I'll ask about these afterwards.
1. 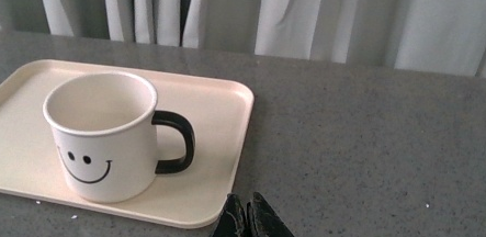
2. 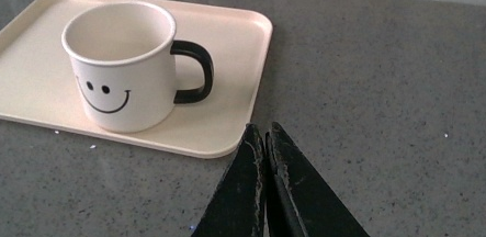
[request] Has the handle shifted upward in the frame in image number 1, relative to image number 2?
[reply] no
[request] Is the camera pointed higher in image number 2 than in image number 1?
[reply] no
